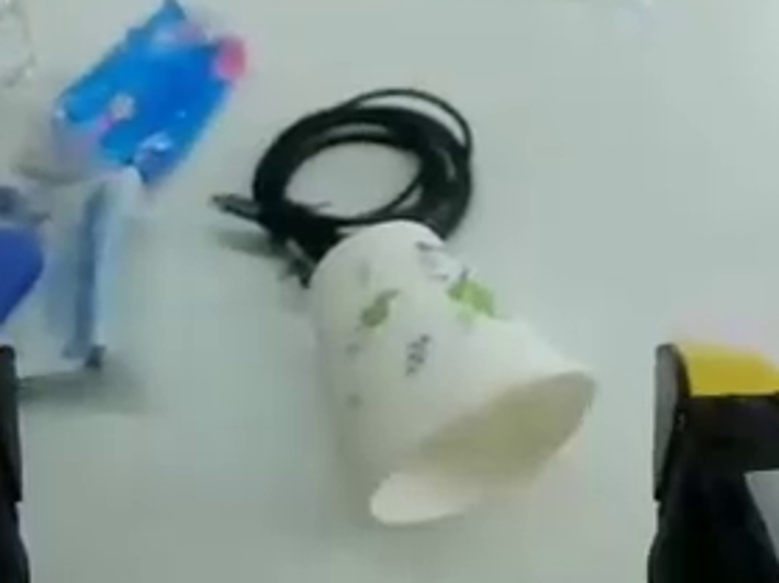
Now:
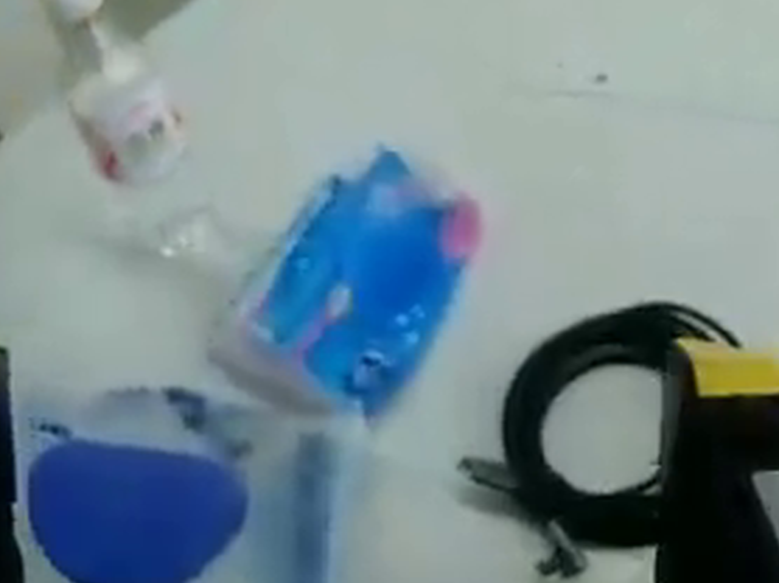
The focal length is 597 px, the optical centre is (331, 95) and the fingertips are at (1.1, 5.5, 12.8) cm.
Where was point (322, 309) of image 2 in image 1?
[108, 108]
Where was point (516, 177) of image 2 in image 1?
[288, 33]
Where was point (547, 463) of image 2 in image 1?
[288, 197]
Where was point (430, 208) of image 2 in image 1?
[203, 45]
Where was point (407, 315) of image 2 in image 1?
[180, 116]
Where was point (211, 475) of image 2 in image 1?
[15, 240]
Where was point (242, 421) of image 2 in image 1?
[44, 199]
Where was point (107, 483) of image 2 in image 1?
out of view
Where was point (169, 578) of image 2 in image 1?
out of view
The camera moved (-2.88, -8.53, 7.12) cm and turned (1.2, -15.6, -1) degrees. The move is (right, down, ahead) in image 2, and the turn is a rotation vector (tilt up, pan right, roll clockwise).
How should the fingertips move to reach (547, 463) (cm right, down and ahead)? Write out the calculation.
In image 1: (288, 197)
Lens distortion: too large to triangulate
Depth by eye ~ 18.0 cm
Right of the camera ~ 8.0 cm
Down from the camera ~ 13.7 cm
From the fingertips = (right, down, depth) - fingertips = (8.0, 13.7, 18.0) - (1.1, 5.5, 12.8) = (6.9, 8.2, 5.2) cm
Would closing now pinch that exact spot? no
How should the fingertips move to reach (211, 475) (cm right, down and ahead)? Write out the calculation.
In image 1: (15, 240)
Lens distortion: too large to triangulate
Depth by eye ~ 20.6 cm
Right of the camera ~ -4.9 cm
Down from the camera ~ 15.7 cm
From the fingertips = (right, down, depth) - fingertips = (-4.9, 15.7, 20.6) - (1.1, 5.5, 12.8) = (-6.0, 10.2, 7.8) cm
Would closing now pinch that exact spot? no
